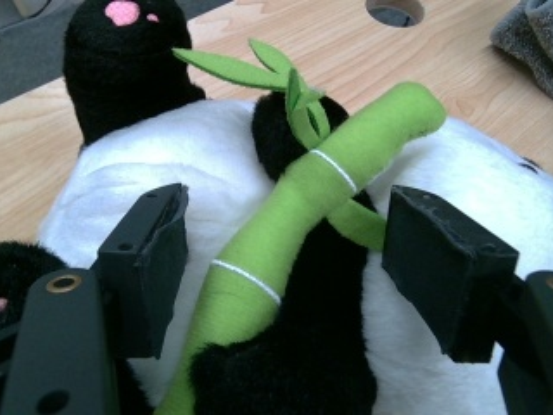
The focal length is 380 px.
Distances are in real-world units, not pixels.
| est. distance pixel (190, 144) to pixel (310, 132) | 42 millimetres |
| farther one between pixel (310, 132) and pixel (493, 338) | pixel (310, 132) |
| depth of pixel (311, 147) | 127 millimetres |
